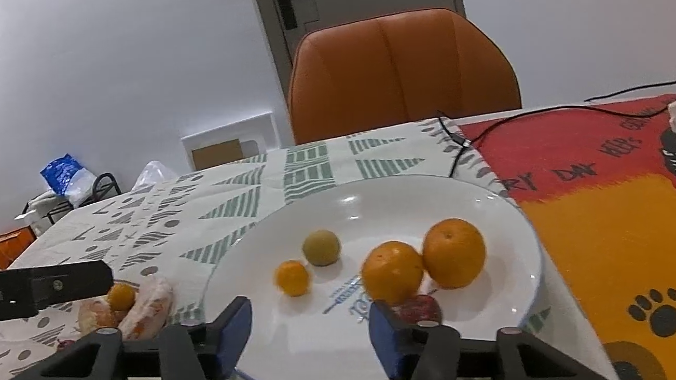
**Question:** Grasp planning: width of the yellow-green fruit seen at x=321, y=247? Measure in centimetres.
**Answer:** 2.8 centimetres.

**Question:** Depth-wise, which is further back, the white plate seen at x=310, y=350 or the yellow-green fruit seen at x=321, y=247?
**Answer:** The yellow-green fruit.

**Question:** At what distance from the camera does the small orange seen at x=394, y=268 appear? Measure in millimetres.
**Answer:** 218 millimetres.

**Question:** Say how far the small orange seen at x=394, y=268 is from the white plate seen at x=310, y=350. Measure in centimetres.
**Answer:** 6.8 centimetres.

